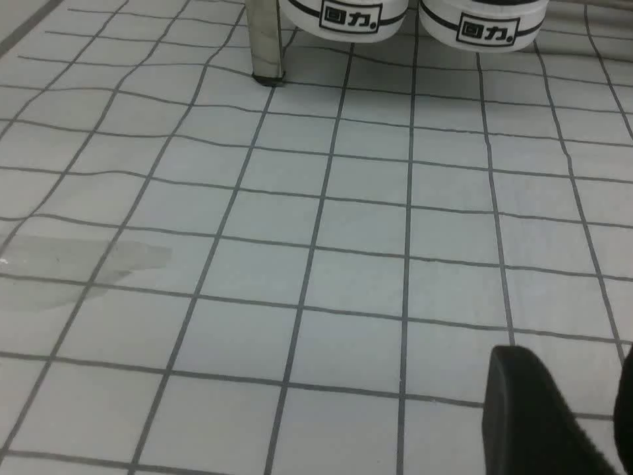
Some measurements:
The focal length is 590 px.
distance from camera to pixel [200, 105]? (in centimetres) 39.1 cm
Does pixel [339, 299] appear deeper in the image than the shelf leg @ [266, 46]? no
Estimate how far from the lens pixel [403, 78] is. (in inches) 16.6 in
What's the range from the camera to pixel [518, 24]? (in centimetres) 31.4 cm
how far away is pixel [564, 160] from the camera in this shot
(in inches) 14.0 in
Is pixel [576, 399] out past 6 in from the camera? yes
